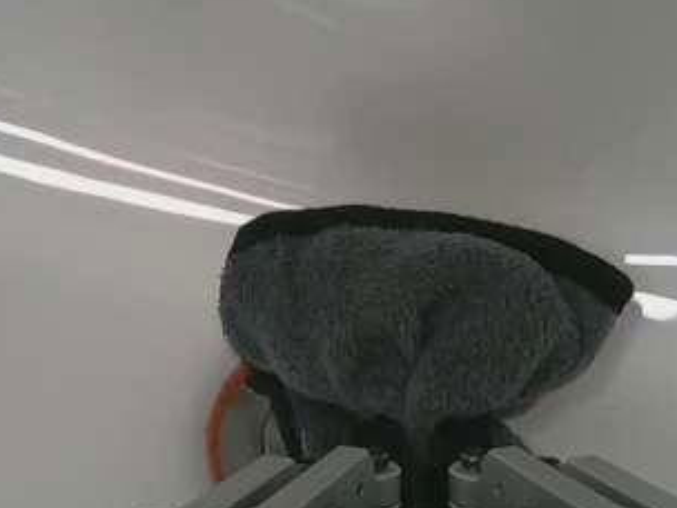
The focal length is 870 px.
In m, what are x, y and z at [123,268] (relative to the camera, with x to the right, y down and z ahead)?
(-0.066, 0.004, 0.270)

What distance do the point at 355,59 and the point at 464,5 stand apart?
0.032 m

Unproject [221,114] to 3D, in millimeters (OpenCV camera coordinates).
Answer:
(-34, -40, 252)

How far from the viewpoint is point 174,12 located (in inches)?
9.57

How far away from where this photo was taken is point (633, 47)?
20.7cm

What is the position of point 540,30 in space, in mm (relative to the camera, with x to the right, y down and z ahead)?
(50, -55, 211)

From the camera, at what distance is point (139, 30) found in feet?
0.821

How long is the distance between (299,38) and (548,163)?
2.91 inches

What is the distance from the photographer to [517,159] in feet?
0.744

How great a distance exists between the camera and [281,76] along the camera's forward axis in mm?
239

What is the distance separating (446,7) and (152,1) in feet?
0.277

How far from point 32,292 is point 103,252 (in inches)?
1.04

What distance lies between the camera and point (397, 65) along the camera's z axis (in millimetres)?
226

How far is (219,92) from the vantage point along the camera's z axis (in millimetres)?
250

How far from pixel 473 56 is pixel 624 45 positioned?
3.7cm

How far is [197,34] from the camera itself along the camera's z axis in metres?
0.243

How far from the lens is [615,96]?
0.699 ft
